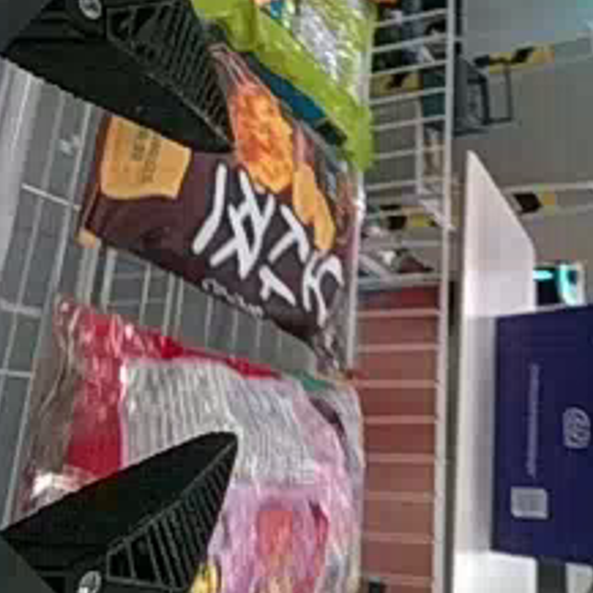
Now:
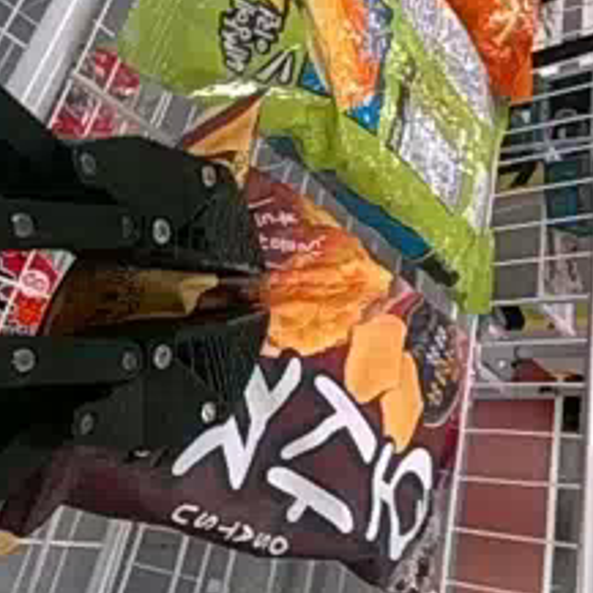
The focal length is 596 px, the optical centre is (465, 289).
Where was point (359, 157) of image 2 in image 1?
[271, 41]
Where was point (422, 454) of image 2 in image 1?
[335, 260]
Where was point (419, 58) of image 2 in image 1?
out of view
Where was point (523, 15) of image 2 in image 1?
out of view
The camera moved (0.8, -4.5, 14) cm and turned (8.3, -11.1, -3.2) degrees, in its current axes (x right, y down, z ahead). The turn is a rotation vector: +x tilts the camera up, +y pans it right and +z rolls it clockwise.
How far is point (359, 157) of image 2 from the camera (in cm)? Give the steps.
In image 1: (271, 41)
Lens distortion: small
Corrected for the turn = (271, 41) rotated by (-8.3, 11.1, 3.2) degrees = (409, 138)
Shift in x = 409 − 359 = 50 px
Pixels from centre = 409 − 465 = -56 px
Depth = (focal length × move right − pixels from centre × move ahead) ÷ shift = (596 × 0.8 − (-56) × 14) ÷ 50 = (476.8 − (-784)) ÷ 50 = 1260.8 ÷ 50 = 25.2 cm
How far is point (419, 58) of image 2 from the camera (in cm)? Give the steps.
In image 1: out of view, so can't triangulate
Estimated depth ≈ 29.9 cm
